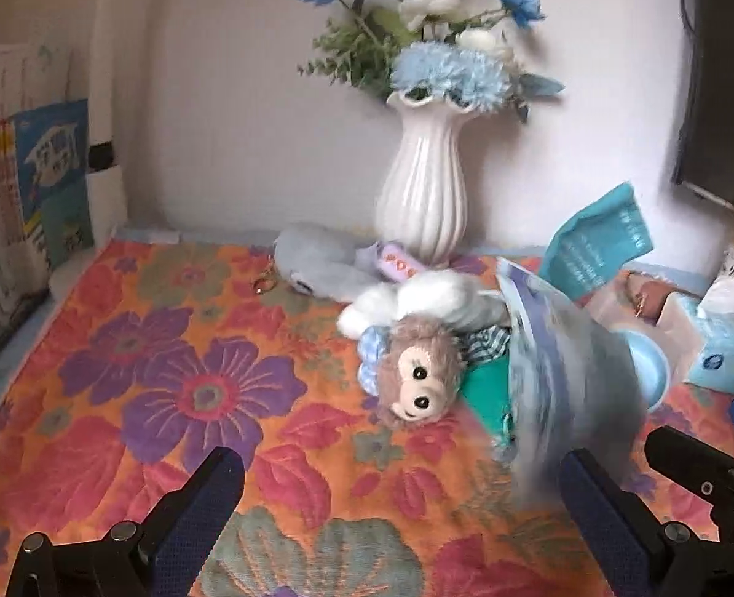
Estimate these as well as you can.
Distance of the surface at (250,96) from the lens?
390 millimeters or so.
Distance of the surface at (273,103) from camera < 200 millimeters?
No.
Figure out the depth difference between the surface at (106,152) and the closer surface at (122,508)
Approximately 205 millimeters.
